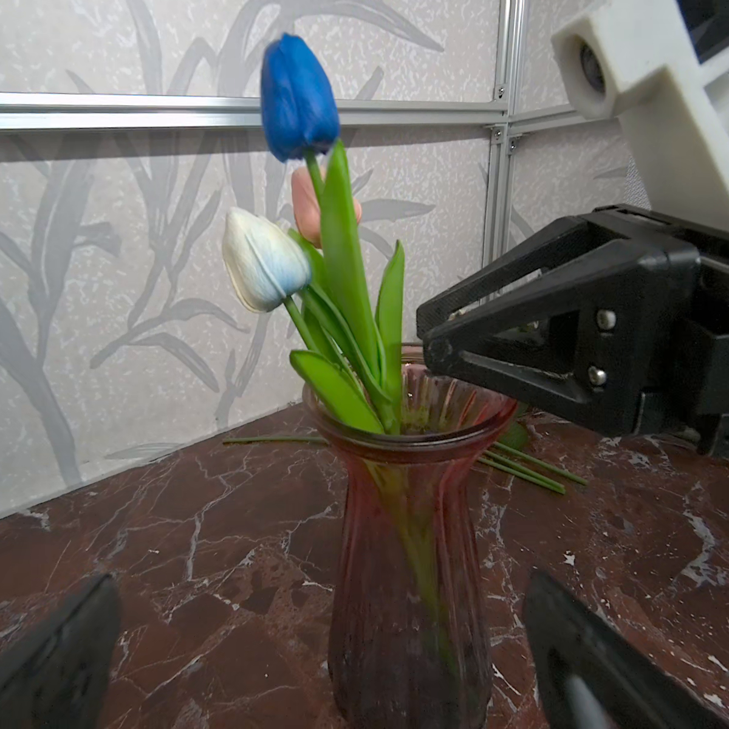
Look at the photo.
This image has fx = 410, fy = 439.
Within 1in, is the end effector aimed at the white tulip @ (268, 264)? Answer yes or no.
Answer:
no
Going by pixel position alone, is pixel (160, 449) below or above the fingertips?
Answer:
above
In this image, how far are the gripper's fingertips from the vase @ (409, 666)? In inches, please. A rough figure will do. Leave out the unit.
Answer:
6
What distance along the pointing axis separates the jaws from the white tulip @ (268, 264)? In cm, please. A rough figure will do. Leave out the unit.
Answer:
11
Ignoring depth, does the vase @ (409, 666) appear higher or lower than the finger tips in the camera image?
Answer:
lower
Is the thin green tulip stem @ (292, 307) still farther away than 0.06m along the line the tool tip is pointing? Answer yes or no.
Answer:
yes
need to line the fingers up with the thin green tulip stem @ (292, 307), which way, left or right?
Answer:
left
